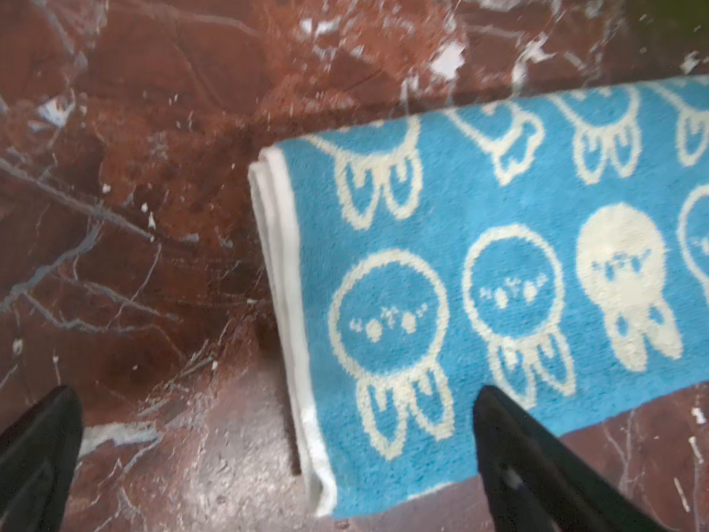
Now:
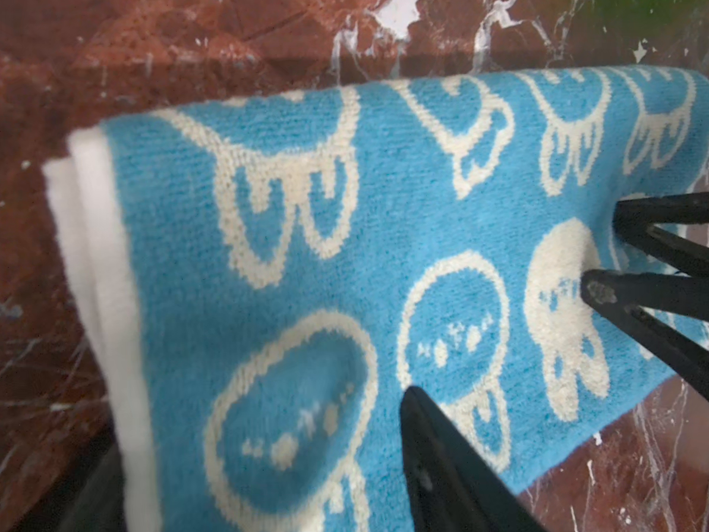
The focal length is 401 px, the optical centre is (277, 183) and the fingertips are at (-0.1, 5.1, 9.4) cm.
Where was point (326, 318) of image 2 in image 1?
[400, 255]
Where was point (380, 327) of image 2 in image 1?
[446, 270]
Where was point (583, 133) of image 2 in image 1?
[616, 134]
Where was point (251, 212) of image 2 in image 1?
[354, 187]
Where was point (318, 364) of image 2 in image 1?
[395, 282]
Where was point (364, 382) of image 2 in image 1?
[436, 306]
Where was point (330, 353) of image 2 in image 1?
[404, 278]
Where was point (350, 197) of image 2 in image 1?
[417, 181]
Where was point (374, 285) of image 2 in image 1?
[439, 240]
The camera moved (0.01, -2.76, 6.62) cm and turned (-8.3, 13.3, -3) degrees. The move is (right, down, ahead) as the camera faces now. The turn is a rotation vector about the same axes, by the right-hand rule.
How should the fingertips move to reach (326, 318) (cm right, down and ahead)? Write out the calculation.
Match in image 1: (400, 255)
Lens distortion: small
Corrected for the turn = (400, 255) rotated by (8.3, -13.3, 3) degrees = (300, 198)
Shift in y = 198 - 318 = -120 px
Pixels from centre = 198 - 183 = 15 px
Depth = (focal length * move down - pixels from centre * move ahead) / shift = (401 * (-2.76) - 15 * 6.62) / (-120) = (-1106.76 - 99.3) / (-120) = -1206.06 / (-120) = 10.1 cm
Right of the camera: about 1.2 cm
Down from the camera: about 3.2 cm
Offset = (right, down, depth) - fingertips = (1.2, 3.2, 10.1) - (-0.1, 5.1, 9.4) = (1.3, -1.9, 0.7) cm
Between the fingers? maybe
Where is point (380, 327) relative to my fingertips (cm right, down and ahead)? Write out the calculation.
Match in image 1: (446, 270)
Lens distortion: small
Corrected for the turn = (446, 270) rotated by (8.3, -13.3, 3) degrees = (339, 212)
Shift in y = 212 - 327 = -115 px
Pixels from centre = 212 - 183 = 29 px
Depth = (focal length * move down - pixels from centre * move ahead) / shift = (401 * (-2.76) - 29 * 6.62) / (-115) = (-1106.76 - 191.98) / (-115) = -1298.74 / (-115) = 11.3 cm
Right of the camera: about 2.9 cm
Down from the camera: about 3.8 cm
Offset = (right, down, depth) - fingertips = (2.9, 3.8, 11.3) - (-0.1, 5.1, 9.4) = (3.0, -1.3, 1.9) cm
Between the fingers? no
